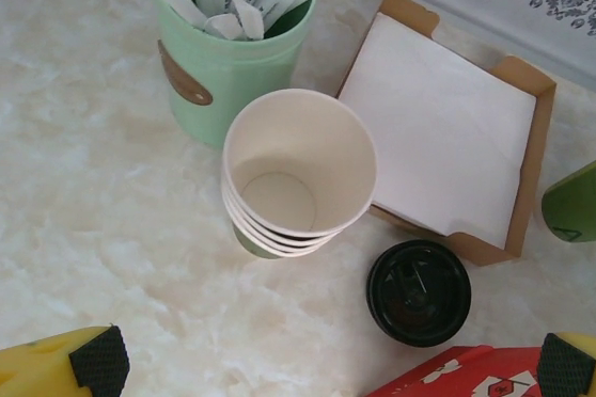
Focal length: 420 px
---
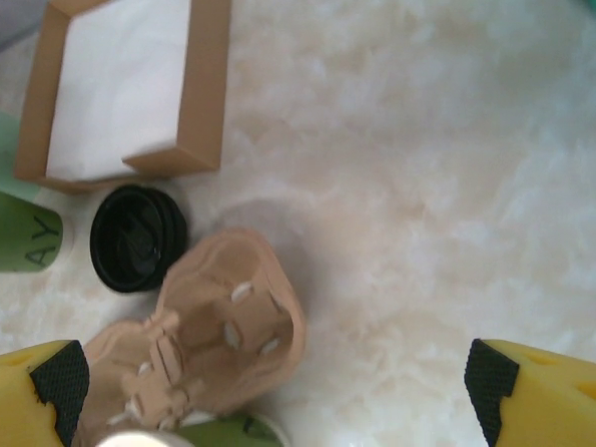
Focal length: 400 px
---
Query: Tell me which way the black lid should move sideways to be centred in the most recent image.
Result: right
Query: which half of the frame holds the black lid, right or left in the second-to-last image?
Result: right
